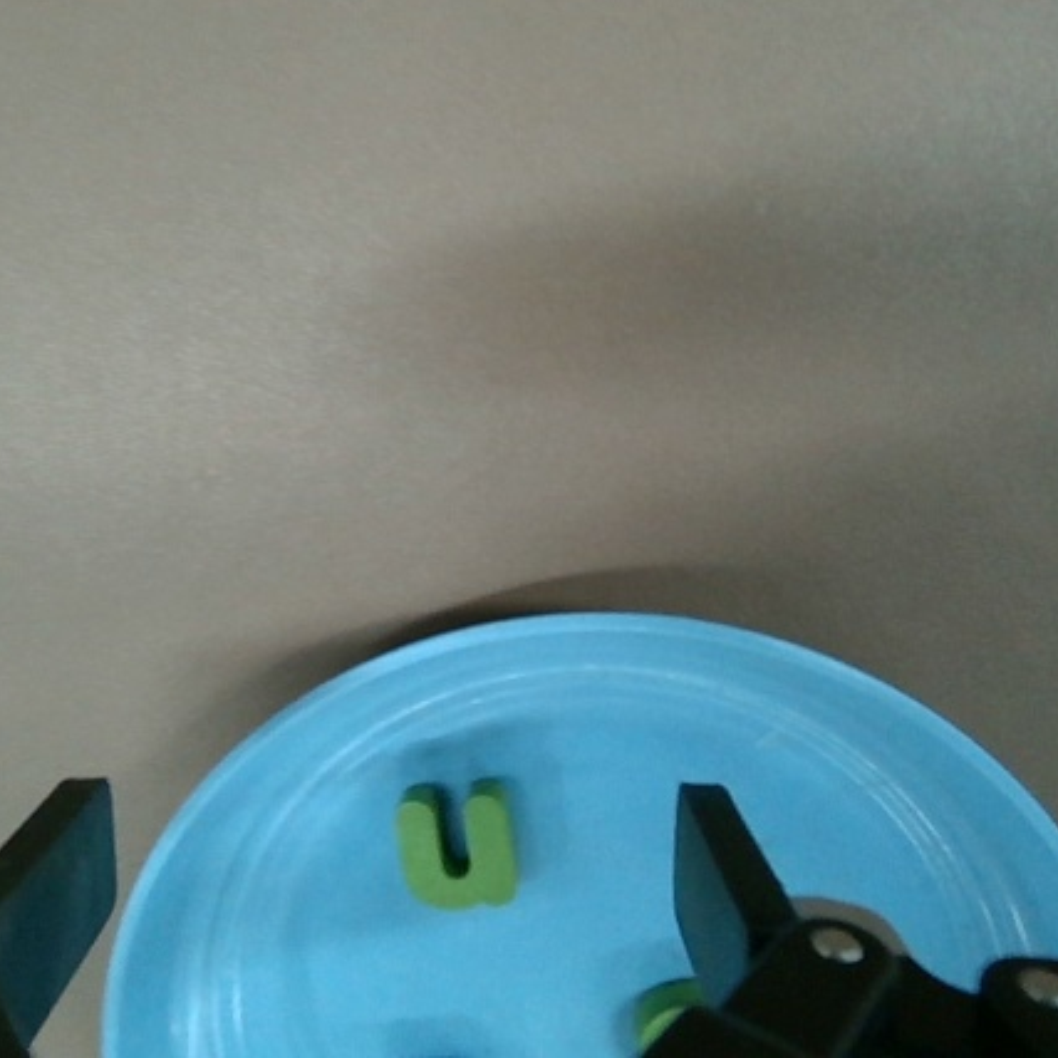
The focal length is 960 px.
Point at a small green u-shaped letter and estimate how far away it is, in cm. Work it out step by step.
Location: (442, 878)
Edge pixels: (400, 850), (511, 841)
Size in pixels = sqrt((511 - 400)^2 + (850 - 841)^2) = 111 px
Real size ≈ 2.2 cm
Depth = focal length * real size / size in pixels = 960 * 2.2 / 111 = 19.0 cm
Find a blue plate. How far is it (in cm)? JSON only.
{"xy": [278, 940], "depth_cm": 20.6}
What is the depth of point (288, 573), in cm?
20.1
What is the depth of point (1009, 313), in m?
0.180
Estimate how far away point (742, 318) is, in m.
0.185
